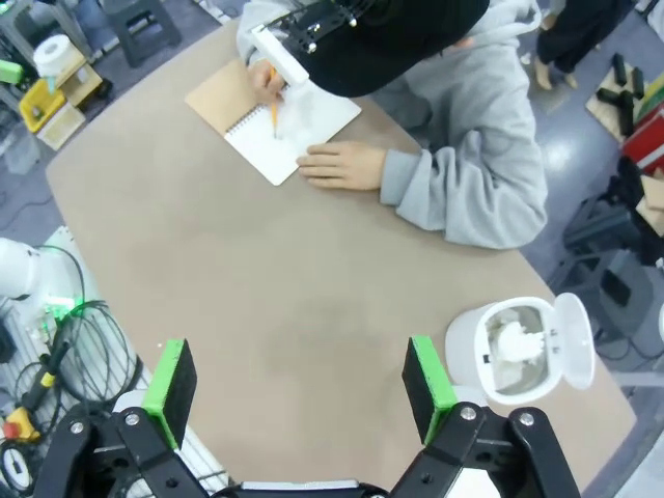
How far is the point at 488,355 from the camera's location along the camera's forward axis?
16.85 inches

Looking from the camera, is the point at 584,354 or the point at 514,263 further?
the point at 514,263

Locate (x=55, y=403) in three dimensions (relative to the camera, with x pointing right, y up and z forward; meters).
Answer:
(-0.632, -0.331, 0.648)

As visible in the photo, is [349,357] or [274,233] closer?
[349,357]

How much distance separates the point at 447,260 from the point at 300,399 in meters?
0.317

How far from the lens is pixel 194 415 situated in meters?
0.537

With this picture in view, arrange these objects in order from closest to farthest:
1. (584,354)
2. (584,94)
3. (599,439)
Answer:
(584,354)
(599,439)
(584,94)

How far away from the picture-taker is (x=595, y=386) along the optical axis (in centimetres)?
53.5

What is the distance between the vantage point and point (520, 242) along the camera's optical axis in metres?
0.568

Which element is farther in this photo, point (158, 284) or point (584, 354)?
point (158, 284)

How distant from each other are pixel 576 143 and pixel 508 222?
1603 mm

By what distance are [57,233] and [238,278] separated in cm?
55.9

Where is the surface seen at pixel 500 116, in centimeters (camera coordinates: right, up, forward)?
(25.7, 21.7, 51.2)

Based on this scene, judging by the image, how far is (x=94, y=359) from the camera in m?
0.691

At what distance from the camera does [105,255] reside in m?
0.594

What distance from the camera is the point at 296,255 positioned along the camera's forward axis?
590 mm

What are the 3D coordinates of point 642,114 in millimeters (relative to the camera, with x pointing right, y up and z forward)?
(1904, 881, 1621)

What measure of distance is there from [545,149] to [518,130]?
141.9 centimetres

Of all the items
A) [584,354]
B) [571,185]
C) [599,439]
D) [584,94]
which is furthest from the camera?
[584,94]

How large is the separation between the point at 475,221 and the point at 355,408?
34.0cm

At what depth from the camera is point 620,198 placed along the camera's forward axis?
3.754 ft

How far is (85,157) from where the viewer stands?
640 millimetres

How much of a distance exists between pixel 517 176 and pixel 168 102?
65.7 centimetres
